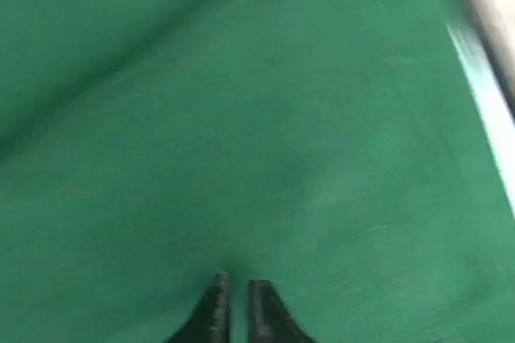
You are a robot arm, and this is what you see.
fingertips to the green cloth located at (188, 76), forward component along the approach axis only? (Unit: centimetres) Answer in JSON.
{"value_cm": 2.7}
Tell me whether the green cloth is left or right of the end effector. Answer in JSON.
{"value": "left"}
